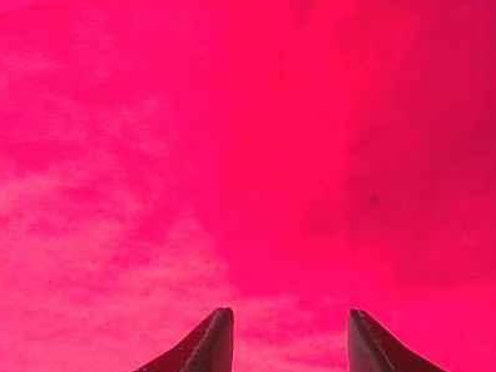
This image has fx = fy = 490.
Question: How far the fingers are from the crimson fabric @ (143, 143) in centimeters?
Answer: 7

